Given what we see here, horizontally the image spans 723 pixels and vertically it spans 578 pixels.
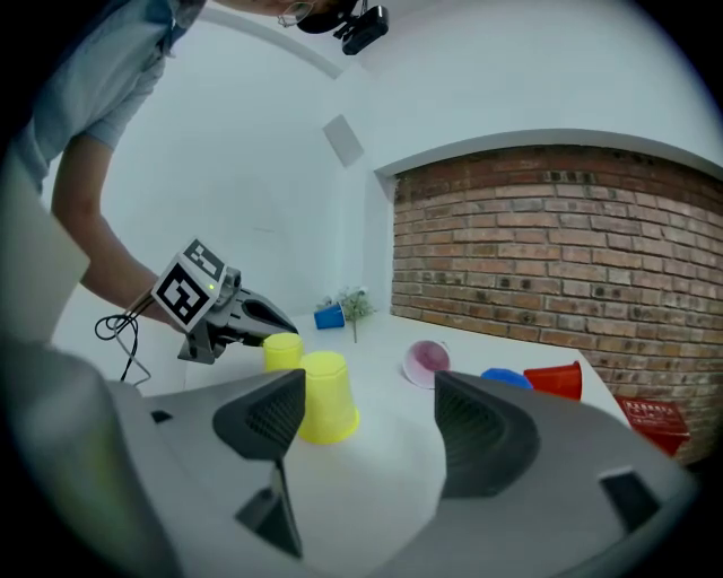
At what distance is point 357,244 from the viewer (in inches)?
29.25

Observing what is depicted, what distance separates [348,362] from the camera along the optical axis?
29.3 cm

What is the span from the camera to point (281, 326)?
236 millimetres

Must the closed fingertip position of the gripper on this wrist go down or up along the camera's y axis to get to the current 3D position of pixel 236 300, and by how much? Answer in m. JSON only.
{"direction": "up", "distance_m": 0.035}

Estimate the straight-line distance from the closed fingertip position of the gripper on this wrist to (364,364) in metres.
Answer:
0.201

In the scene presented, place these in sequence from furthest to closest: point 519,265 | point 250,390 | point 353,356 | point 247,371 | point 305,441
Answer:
point 519,265
point 353,356
point 247,371
point 305,441
point 250,390

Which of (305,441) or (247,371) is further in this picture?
(247,371)

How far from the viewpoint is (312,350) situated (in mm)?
332

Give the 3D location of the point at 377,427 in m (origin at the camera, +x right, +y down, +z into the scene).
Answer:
(0.011, 0.152, 0.155)

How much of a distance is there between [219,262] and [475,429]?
28.4 centimetres

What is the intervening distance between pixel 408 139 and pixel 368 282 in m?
0.669

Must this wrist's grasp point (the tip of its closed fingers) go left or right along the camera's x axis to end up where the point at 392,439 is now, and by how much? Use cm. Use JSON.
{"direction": "right", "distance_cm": 3.3}

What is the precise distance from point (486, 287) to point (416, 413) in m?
0.593

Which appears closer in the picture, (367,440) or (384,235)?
(367,440)

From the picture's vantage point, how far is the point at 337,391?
0.470ft

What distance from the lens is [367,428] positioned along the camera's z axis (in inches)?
6.05

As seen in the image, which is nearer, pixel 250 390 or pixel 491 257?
pixel 250 390

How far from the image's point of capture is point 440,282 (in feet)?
2.314

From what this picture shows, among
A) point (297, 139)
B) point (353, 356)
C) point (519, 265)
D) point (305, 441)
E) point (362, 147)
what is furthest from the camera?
point (362, 147)

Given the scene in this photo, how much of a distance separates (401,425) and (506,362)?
0.258 meters

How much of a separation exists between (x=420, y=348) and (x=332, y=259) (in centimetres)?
63.0

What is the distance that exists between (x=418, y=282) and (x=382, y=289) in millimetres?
179

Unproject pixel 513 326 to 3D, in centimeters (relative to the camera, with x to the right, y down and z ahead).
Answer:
(54.5, 14.4, 51.3)

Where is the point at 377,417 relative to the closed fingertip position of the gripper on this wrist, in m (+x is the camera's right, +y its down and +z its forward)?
(0.019, 0.097, 0.064)

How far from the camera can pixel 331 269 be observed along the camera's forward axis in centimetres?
78.0

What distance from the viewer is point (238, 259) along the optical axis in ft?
1.631

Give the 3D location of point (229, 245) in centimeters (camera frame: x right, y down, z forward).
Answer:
(-45.9, -14.3, 47.1)
